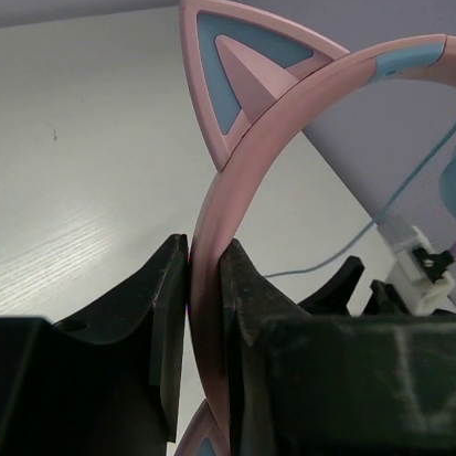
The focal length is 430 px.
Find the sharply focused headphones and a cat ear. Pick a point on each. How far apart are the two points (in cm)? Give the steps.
Sharply focused headphones: at (263, 74), depth ≈ 12.8 cm
Cat ear: at (245, 55), depth ≈ 12.8 cm
Gap in the image plane ≈ 0.8 cm
Depth gap = 12.8 − 12.8 = 0.0 cm
Distance = √(gap in the image plane² + depth gap²) = √(0.8² + 0.0²) = 0.8 cm
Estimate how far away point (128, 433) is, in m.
0.066
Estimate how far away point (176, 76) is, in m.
0.746
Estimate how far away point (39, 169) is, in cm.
53.1
